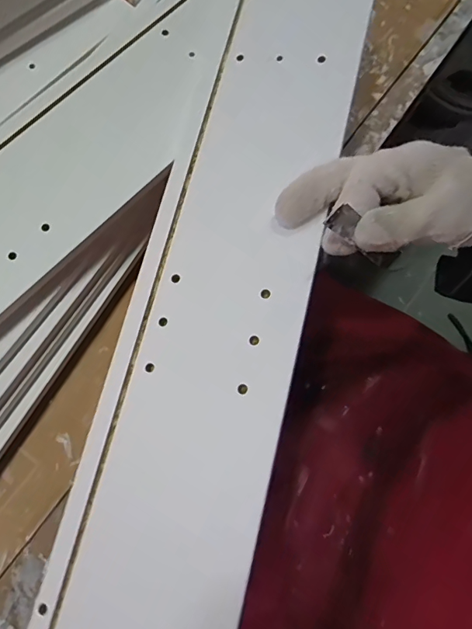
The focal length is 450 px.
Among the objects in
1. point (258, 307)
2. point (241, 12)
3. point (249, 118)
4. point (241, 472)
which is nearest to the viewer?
point (241, 472)

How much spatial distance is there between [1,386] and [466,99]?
1.114 meters

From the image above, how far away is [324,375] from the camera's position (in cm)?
43.5

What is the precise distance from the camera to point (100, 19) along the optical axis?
18.43 inches

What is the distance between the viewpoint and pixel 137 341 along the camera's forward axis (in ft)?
0.998

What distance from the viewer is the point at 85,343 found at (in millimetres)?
396

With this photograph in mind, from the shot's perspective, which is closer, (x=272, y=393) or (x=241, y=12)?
(x=272, y=393)

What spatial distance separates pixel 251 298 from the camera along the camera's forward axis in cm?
29.6

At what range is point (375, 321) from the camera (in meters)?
0.486

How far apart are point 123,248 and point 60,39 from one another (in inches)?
9.82

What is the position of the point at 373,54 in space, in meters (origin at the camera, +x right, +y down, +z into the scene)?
(0.146, -0.276, 0.486)

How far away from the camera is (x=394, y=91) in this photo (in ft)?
1.592

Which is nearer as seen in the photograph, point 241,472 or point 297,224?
point 241,472

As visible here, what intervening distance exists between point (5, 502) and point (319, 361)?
30.6 cm

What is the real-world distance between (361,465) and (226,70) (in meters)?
0.323

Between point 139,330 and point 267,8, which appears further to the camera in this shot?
point 267,8

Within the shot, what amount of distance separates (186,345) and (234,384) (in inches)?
1.62

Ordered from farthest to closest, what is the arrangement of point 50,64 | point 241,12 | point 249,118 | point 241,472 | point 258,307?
point 50,64
point 241,12
point 249,118
point 258,307
point 241,472

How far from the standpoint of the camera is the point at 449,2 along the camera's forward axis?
1.653 ft

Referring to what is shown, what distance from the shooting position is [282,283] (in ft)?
0.966

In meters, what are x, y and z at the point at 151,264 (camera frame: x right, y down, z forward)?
(-0.060, -0.035, 0.317)

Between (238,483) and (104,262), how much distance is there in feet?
0.729

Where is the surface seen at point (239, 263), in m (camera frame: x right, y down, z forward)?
(0.002, -0.034, 0.304)
